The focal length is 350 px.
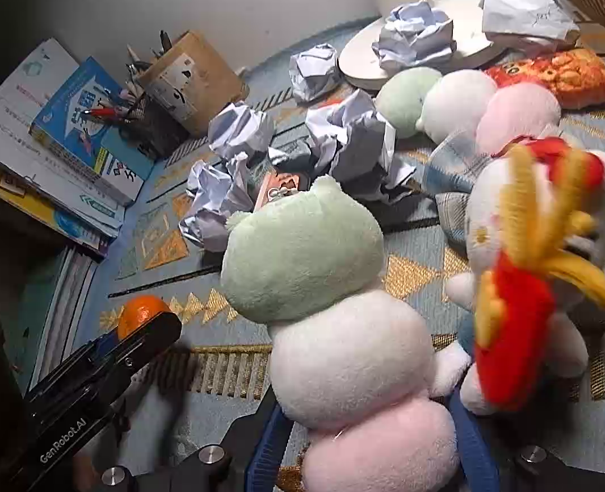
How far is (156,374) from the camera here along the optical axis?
0.240 metres

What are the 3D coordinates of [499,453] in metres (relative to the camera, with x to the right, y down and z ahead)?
(0.047, 0.050, 0.064)

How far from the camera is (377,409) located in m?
0.090

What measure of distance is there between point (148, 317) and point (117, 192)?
351 millimetres

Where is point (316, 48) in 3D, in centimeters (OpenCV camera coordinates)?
(0.5, -17.4, 27.4)

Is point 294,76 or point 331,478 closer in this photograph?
point 331,478

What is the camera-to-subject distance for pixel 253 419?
0.311 feet

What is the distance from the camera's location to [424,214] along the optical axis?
168 mm

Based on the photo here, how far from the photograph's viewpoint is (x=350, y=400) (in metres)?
0.087

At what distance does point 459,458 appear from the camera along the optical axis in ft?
0.282

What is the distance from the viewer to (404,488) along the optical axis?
0.079 m

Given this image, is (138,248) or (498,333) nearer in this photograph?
(498,333)

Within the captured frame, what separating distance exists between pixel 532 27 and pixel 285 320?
21.0 cm

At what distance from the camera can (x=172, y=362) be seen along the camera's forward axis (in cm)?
23.2

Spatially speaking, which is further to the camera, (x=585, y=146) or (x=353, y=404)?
(x=585, y=146)

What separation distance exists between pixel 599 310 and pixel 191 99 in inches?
16.79

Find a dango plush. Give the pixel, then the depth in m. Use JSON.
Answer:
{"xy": [347, 348], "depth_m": 0.090}

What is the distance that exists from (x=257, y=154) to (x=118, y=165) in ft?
0.957
